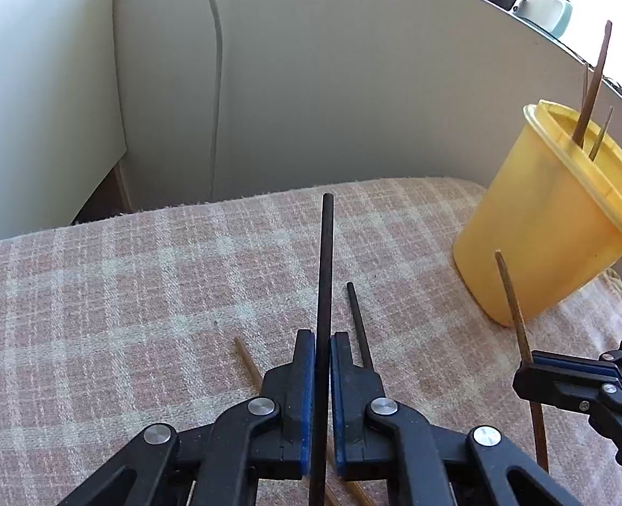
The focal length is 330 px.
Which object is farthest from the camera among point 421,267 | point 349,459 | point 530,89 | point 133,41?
point 133,41

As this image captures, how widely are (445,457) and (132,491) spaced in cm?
7.1

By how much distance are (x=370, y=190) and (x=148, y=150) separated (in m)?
0.337

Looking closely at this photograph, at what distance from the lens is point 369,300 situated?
0.702 feet

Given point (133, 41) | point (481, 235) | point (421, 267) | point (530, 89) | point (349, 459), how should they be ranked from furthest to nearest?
point (133, 41), point (530, 89), point (421, 267), point (481, 235), point (349, 459)

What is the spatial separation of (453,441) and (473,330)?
0.552 feet

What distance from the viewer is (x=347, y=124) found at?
0.356 meters

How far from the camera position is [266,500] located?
0.427ft

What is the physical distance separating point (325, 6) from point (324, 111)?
0.121 metres

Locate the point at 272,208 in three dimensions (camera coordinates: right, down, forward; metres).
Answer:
(-0.029, -0.033, 0.242)

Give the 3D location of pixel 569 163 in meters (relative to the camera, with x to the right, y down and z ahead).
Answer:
(0.134, -0.047, 0.131)

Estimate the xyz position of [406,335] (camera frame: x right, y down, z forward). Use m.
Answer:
(0.061, 0.053, 0.203)

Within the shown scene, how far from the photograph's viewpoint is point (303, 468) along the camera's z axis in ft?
0.218

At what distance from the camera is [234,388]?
0.163 m

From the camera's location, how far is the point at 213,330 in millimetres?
178

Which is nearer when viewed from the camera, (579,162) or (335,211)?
(579,162)

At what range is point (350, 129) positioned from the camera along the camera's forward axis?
360 mm

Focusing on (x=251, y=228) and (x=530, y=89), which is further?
(x=530, y=89)

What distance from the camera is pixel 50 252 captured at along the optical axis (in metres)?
0.174

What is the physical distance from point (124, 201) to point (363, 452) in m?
0.562

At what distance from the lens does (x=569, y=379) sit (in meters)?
0.108

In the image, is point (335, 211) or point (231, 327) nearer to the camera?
point (231, 327)
